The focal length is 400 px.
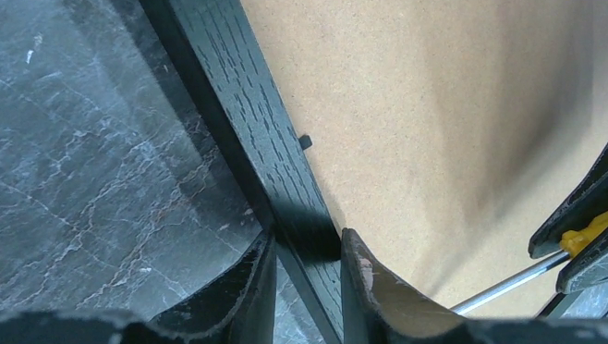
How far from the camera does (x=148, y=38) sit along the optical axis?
11.9 centimetres

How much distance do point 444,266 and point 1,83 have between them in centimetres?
20.5

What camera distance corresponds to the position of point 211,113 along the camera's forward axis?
0.408ft

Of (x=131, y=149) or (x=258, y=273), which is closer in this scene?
(x=258, y=273)

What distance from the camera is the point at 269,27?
0.129m

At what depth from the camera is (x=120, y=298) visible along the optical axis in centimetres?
13.4

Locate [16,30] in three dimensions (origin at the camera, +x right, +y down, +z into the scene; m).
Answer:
(-0.073, -0.035, 0.103)

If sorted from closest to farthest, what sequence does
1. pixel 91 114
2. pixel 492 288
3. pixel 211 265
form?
pixel 91 114 < pixel 211 265 < pixel 492 288

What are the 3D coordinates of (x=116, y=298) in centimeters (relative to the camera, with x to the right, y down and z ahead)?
(-6.3, 4.3, 13.4)

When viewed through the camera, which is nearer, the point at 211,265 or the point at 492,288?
the point at 211,265

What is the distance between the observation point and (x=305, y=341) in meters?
0.185

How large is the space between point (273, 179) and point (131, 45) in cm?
5.6

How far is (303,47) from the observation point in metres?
0.137

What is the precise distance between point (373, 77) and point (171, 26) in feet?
0.251

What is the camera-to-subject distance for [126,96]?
0.392ft

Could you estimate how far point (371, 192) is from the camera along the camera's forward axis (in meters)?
0.169

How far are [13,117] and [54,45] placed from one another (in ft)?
0.072

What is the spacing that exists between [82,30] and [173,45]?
0.92 inches

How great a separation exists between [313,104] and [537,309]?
0.875ft

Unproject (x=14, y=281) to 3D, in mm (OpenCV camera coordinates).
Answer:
(-85, 32, 117)

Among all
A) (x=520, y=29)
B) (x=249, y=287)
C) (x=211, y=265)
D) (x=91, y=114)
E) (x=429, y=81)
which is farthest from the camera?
(x=520, y=29)

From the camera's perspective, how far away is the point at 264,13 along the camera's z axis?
12.7cm
